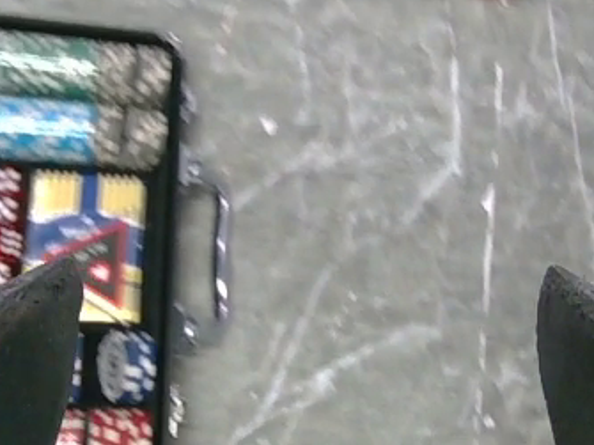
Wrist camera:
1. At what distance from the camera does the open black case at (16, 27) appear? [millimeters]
491
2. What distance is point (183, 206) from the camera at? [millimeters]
517
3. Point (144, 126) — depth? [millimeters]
484
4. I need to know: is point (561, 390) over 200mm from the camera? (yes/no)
No.
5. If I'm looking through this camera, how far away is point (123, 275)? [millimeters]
464
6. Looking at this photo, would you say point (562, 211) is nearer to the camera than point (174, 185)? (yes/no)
No.
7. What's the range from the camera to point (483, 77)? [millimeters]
617
